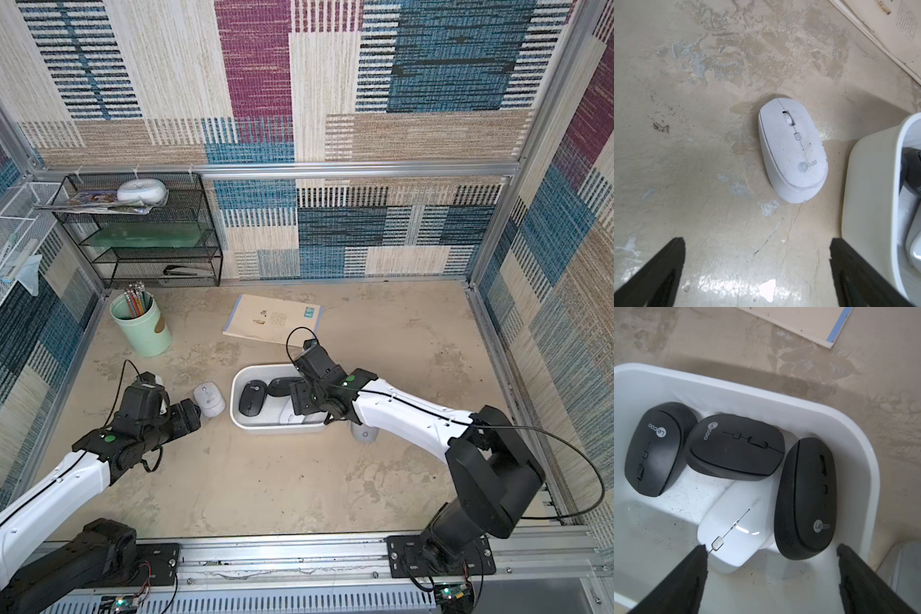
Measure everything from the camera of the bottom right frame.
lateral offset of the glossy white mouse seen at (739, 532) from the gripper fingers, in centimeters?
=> 3.1 cm left, approximately.
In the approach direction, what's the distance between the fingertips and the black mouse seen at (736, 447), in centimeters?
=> 7.6 cm or so.
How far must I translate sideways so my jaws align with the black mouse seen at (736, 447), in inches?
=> Probably 1.3 in left.
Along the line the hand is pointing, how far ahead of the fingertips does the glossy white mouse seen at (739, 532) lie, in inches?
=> The glossy white mouse seen at (739, 532) is 2.0 in ahead.
